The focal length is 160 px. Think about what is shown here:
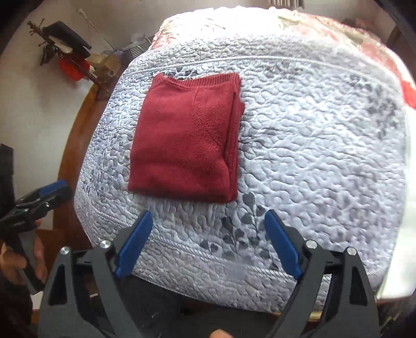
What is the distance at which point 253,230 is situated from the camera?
26.3cm

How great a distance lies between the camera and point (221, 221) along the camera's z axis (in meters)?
0.28

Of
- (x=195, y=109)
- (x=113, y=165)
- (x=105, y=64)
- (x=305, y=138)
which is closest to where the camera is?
(x=305, y=138)

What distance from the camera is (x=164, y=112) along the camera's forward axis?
1.079 feet

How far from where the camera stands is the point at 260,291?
238mm

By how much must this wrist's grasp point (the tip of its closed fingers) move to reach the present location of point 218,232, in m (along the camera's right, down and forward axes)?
(0.016, 0.082, 0.155)

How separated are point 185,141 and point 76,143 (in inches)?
87.92

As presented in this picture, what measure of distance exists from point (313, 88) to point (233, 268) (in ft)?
1.36

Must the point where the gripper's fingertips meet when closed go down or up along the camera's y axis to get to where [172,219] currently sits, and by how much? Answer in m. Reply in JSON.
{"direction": "down", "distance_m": 0.066}

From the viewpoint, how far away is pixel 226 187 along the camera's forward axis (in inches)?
10.23

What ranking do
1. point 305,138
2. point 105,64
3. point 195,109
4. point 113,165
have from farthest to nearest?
point 105,64 > point 113,165 > point 195,109 > point 305,138

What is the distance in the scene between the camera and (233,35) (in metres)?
0.36

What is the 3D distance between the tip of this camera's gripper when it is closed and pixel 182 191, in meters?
0.16

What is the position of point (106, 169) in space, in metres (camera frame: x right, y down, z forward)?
(-0.288, -0.001, 0.382)

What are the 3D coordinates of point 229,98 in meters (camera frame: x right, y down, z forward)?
(0.041, -0.143, 0.293)

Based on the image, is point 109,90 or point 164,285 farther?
point 109,90

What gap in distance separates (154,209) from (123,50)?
2589 mm

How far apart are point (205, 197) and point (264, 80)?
289 mm

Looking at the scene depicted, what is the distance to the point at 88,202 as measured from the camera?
1.507 feet

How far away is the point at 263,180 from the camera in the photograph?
27.4 centimetres

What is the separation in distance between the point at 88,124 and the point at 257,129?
2.23 metres

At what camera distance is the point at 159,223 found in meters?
0.32

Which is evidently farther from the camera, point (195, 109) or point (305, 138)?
point (195, 109)

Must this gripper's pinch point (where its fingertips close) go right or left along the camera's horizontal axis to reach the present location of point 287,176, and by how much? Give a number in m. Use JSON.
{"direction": "right", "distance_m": 0.139}

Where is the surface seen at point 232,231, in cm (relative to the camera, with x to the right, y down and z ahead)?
(4.3, 11.3, 27.5)

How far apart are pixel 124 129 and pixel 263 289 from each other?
515mm

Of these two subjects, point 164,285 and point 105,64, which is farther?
point 105,64
